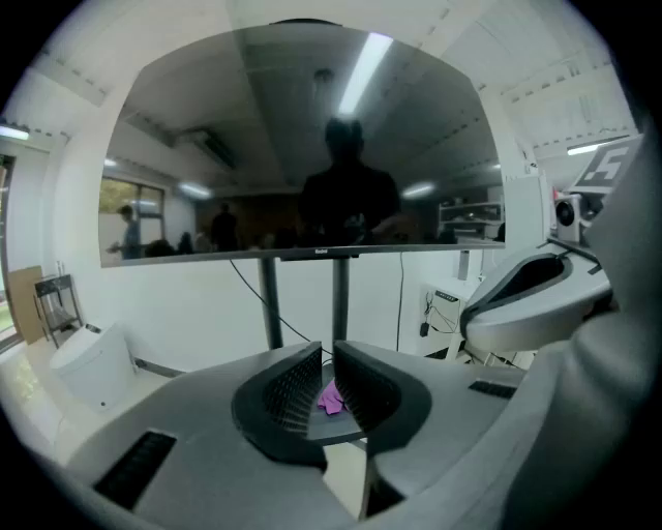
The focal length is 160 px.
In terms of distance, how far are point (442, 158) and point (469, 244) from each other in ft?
0.714

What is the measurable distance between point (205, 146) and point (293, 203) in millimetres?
214

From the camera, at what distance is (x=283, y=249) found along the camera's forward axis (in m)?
0.260

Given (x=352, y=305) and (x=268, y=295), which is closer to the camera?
(x=268, y=295)

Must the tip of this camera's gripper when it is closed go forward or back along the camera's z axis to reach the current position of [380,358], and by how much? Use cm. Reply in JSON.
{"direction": "back", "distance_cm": 3.5}

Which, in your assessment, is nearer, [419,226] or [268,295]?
[419,226]

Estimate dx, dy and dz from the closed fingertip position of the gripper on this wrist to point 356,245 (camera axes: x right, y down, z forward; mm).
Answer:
(36, -87, 164)

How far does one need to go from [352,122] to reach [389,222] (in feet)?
0.684

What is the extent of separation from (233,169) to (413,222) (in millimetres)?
352

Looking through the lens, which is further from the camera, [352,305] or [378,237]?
[352,305]

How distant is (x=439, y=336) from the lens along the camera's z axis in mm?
1016

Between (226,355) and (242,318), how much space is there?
32.6 centimetres

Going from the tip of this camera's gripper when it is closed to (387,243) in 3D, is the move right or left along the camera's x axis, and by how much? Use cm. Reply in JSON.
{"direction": "right", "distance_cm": 9.7}

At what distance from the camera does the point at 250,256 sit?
25.4 cm

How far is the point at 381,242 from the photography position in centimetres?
28.1

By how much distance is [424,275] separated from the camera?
909 millimetres

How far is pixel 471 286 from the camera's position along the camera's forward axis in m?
0.703

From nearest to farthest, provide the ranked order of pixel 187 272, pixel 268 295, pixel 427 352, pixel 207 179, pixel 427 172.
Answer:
1. pixel 207 179
2. pixel 427 172
3. pixel 268 295
4. pixel 187 272
5. pixel 427 352

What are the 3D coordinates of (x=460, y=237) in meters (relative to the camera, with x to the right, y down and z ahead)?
(0.309, -0.065, 0.308)

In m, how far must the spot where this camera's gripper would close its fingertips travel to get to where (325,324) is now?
0.802

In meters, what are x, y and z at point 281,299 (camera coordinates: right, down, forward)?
(-0.264, 0.188, 0.798)

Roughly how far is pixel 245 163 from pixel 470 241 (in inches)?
20.45

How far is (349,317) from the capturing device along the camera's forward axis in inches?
34.25

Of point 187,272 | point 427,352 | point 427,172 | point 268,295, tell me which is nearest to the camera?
point 427,172

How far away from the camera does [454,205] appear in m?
0.298

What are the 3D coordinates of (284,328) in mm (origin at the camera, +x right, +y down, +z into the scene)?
(-265, 366, 832)

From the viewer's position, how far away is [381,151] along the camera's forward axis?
25.6cm
